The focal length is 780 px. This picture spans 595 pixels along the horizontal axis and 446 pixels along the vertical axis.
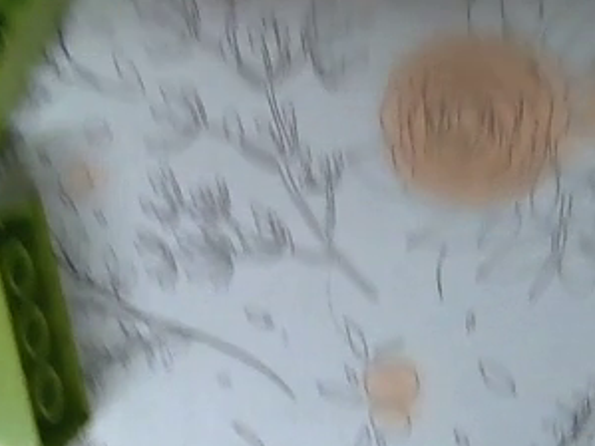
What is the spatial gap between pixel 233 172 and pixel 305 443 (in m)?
0.07

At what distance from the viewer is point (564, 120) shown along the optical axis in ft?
0.60

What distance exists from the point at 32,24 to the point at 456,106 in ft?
0.33

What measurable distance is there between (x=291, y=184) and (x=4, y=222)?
0.229ft

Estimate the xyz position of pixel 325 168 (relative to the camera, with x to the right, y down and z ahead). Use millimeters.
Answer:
(6, -13, 189)

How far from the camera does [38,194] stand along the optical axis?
197 mm

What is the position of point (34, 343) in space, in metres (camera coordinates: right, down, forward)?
(-0.065, 0.030, 0.185)

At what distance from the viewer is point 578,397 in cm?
19.3

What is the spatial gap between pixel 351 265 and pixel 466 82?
0.05 m

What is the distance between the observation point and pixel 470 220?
18.8 centimetres

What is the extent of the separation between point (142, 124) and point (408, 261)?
0.07 meters

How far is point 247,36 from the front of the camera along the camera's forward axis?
0.18m

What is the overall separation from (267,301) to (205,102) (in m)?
0.05

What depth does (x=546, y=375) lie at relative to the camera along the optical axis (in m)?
0.19

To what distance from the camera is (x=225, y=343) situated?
0.652 ft

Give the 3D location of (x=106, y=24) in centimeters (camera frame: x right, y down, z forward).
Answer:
(-4.7, -4.9, 18.8)

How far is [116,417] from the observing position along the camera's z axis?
206 millimetres

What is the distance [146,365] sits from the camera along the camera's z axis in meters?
0.20
